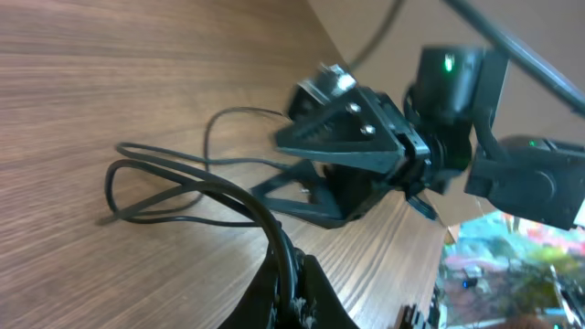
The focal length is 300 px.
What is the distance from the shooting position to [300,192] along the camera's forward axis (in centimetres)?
25.3

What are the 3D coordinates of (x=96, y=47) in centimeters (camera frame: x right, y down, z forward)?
(-20.5, -12.3, 30.6)

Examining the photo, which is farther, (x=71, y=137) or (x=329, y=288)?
(x=71, y=137)

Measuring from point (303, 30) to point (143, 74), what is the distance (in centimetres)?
47.7

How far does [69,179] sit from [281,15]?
56.9cm

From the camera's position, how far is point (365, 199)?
0.221 meters

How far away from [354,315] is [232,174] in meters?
0.252

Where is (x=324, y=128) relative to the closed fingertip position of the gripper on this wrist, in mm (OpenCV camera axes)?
(23, -59, 109)

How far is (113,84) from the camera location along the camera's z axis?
0.301 m

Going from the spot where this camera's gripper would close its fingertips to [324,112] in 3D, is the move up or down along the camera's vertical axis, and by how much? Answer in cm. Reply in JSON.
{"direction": "up", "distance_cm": 6.9}

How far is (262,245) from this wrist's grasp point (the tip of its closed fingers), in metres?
0.258

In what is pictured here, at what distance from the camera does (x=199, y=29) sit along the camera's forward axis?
437 millimetres

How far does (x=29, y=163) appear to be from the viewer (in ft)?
0.732

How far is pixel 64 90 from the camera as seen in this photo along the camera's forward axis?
0.264m

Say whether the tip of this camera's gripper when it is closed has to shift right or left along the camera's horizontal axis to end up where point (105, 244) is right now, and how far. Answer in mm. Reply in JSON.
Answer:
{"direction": "left", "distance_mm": 148}

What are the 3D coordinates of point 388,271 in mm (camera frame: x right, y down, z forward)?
(163, 182, 506)

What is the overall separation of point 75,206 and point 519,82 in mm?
823

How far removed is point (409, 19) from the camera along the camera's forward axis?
0.719 meters

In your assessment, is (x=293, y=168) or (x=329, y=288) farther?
(x=293, y=168)

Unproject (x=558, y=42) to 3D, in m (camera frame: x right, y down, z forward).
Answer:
(0.545, -0.253, 0.604)

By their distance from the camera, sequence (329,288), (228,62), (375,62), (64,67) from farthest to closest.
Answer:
(375,62), (228,62), (64,67), (329,288)

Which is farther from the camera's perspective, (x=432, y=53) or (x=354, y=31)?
(x=354, y=31)

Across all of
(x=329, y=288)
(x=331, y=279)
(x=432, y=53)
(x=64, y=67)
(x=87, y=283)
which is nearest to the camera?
(x=329, y=288)

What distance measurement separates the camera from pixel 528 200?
0.217 meters

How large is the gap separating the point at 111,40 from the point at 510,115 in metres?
0.788

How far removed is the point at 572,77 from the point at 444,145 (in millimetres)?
598

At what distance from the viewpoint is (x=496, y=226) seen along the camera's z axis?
2032 mm
